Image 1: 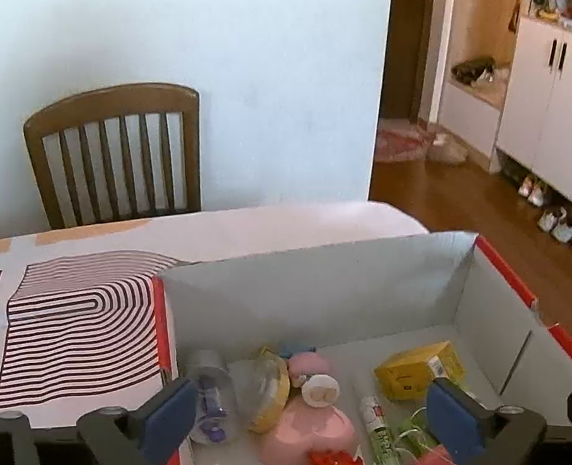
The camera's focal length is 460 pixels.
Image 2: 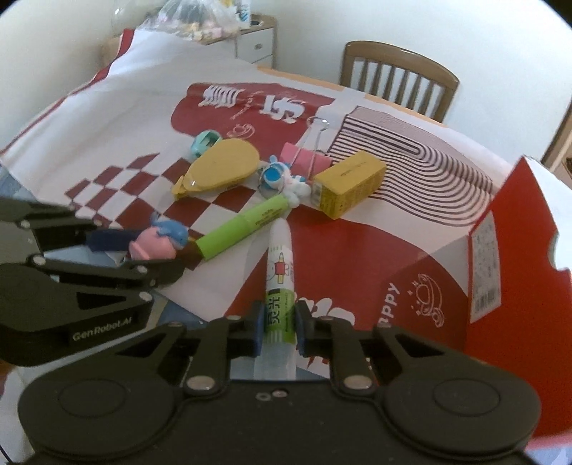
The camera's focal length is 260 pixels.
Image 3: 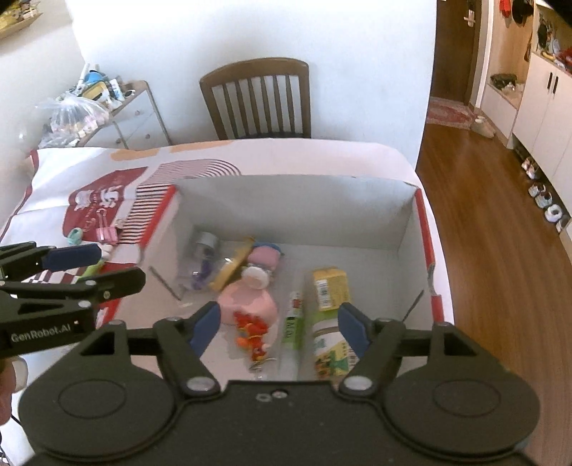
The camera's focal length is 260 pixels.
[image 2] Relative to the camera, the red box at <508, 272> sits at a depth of 0.137 metres.
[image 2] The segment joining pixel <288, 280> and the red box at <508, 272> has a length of 0.159 metres.
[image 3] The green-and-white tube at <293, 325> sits 0.263 metres from the camera.
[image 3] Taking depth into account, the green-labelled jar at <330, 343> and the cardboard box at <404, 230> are 0.158 metres apart.
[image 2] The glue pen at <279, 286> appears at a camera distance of 0.149 metres.
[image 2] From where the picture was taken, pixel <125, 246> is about 0.171 metres away.
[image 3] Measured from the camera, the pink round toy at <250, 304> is 0.280 metres away.
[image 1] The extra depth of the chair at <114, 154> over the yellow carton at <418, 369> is 0.844 metres.
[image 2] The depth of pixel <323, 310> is 0.176 metres.
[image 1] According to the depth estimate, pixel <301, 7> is 1.093 metres from the camera.
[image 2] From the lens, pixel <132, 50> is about 0.487 metres away.
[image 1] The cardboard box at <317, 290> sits 0.377 metres from the camera.
